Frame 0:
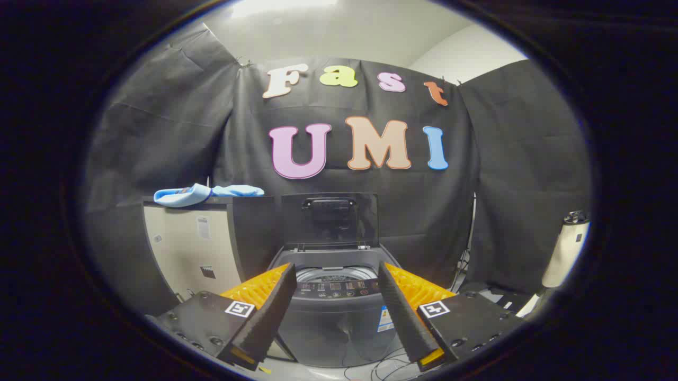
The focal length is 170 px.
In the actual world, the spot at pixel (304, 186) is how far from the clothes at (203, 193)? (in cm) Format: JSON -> {"estimate_cm": 52.4}
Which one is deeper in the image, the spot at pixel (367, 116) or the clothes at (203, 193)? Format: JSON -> {"estimate": "spot at pixel (367, 116)"}
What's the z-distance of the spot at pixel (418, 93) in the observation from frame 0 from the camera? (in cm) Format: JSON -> {"estimate_cm": 82.3}
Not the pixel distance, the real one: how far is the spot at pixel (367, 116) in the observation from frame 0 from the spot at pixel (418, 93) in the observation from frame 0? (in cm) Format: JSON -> {"estimate_cm": 44.0}
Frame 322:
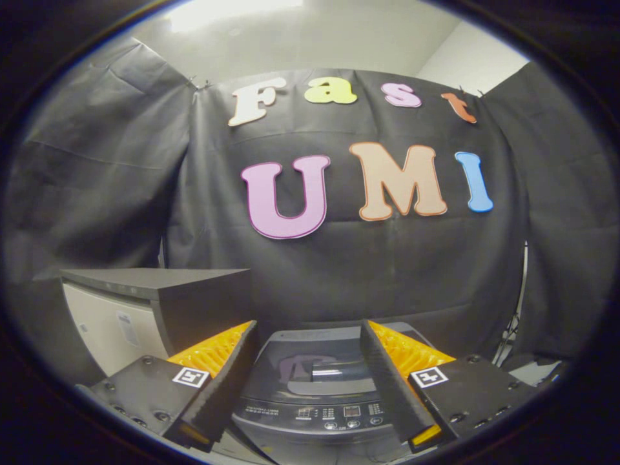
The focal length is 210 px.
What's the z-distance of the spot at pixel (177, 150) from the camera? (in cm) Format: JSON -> {"estimate_cm": 62.6}
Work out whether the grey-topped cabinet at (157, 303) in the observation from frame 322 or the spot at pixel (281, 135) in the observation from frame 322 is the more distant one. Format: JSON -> {"estimate": "spot at pixel (281, 135) in the observation from frame 322"}
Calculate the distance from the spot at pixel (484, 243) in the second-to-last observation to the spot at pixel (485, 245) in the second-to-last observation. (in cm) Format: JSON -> {"estimate_cm": 2.9}
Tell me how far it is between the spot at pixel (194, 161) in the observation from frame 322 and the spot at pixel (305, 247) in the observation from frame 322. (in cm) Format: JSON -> {"estimate_cm": 54.6}
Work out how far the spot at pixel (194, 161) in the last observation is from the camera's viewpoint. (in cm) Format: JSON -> {"estimate_cm": 66.1}
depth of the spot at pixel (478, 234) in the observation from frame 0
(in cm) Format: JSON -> {"estimate_cm": 86.7}
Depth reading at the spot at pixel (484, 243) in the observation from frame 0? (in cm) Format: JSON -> {"estimate_cm": 81.7}
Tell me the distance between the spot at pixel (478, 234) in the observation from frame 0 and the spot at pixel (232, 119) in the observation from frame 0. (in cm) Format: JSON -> {"estimate_cm": 166.9}
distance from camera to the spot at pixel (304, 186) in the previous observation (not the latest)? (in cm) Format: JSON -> {"estimate_cm": 78.7}
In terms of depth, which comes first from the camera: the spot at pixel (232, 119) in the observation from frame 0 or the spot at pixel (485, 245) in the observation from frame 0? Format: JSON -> {"estimate": "spot at pixel (232, 119) in the observation from frame 0"}
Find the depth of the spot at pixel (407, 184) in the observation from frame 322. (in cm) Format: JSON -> {"estimate_cm": 63.3}
